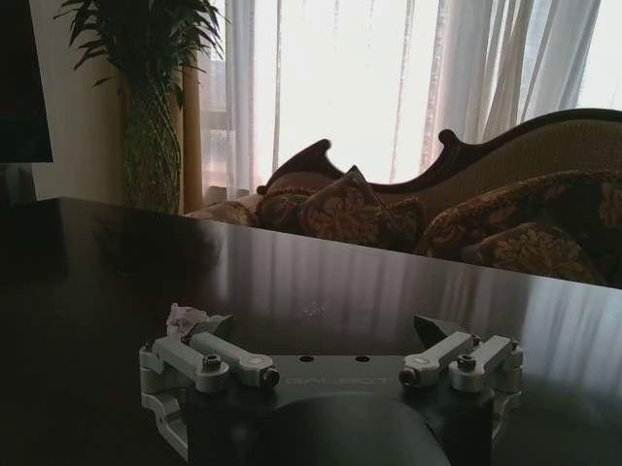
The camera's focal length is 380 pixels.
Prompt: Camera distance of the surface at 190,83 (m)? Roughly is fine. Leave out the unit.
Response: 2.52

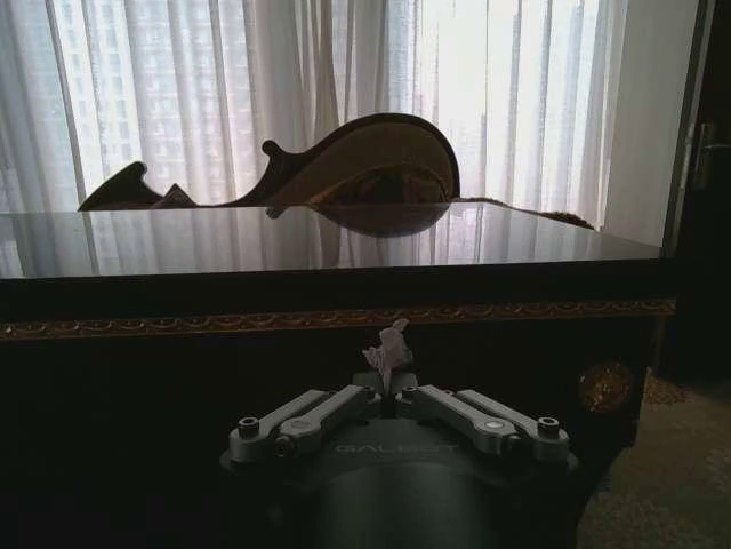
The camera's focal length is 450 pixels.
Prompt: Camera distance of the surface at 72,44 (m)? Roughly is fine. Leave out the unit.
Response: 2.19

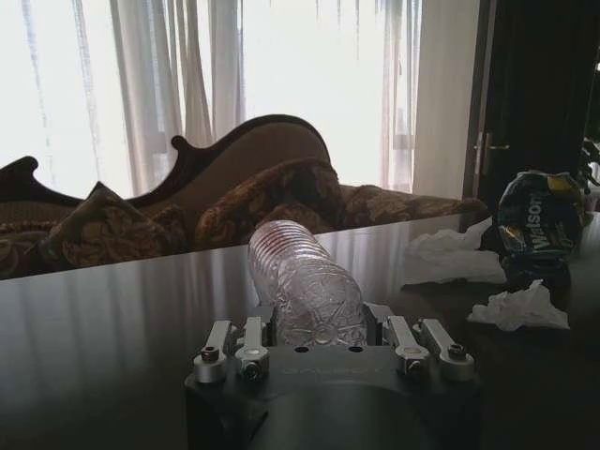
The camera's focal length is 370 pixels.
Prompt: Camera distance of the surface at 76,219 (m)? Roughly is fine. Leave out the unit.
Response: 1.17

